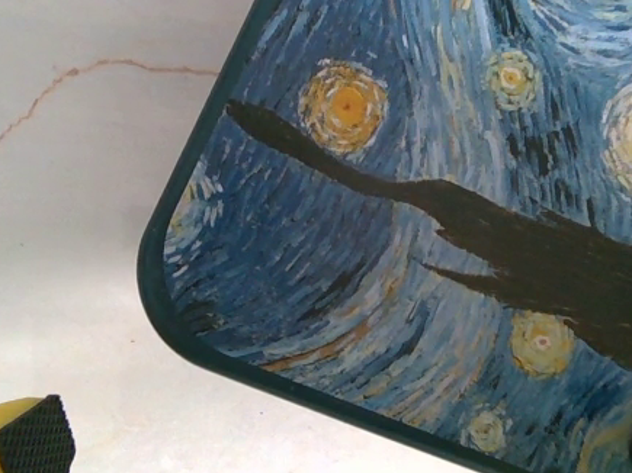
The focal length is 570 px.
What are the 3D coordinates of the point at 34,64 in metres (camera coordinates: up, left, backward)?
(0.042, 0.069, -0.140)

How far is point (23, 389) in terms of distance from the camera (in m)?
0.14

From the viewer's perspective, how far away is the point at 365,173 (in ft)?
0.32

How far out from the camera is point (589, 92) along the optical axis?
3.76 inches

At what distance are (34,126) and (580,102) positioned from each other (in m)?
0.12

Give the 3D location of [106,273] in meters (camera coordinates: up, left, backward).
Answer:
(-0.009, 0.052, -0.145)

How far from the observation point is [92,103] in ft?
0.47

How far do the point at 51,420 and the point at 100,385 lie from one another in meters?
0.05

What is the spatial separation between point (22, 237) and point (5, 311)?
0.02 m

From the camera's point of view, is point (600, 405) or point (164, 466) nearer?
point (600, 405)

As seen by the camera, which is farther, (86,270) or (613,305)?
(86,270)

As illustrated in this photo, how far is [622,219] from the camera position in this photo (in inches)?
3.82

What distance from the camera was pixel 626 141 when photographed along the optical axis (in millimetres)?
96

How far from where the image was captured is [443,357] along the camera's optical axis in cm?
9.6

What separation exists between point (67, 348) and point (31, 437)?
0.06 metres

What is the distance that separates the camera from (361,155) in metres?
0.10

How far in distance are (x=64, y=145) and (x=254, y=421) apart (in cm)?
8.6

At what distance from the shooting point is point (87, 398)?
5.70 inches

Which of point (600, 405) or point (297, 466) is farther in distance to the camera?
point (297, 466)

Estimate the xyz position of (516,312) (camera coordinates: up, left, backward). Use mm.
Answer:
(-13, -34, -96)
